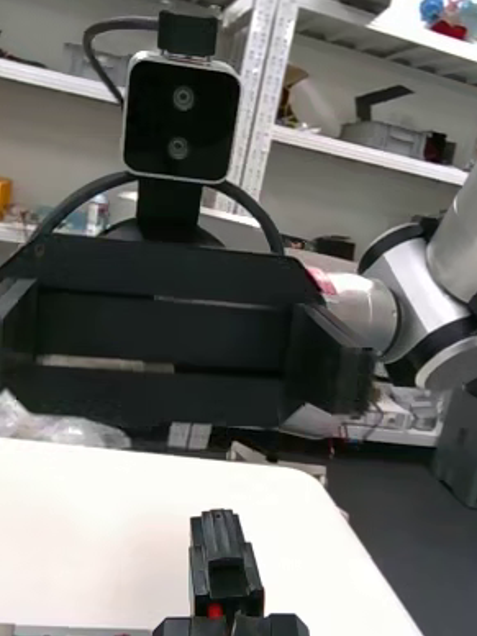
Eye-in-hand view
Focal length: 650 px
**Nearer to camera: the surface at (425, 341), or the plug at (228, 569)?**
plug at (228, 569)

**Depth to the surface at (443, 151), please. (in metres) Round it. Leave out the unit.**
2.9

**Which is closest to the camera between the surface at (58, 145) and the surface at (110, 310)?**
surface at (110, 310)

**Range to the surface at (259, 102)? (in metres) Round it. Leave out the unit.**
2.5

